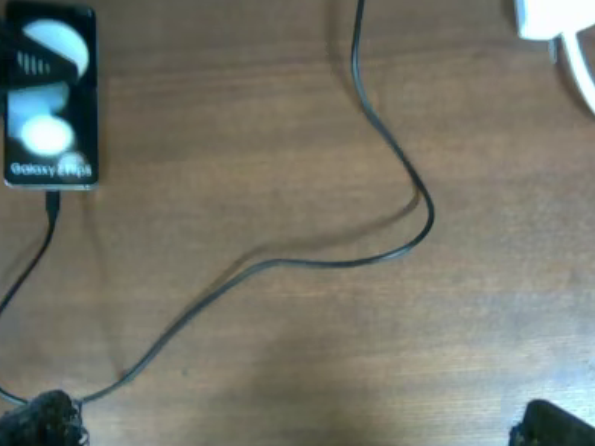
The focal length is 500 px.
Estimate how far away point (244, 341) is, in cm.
38.6
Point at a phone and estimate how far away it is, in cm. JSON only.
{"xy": [50, 111], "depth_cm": 40.8}
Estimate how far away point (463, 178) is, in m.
0.381
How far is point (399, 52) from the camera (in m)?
0.401
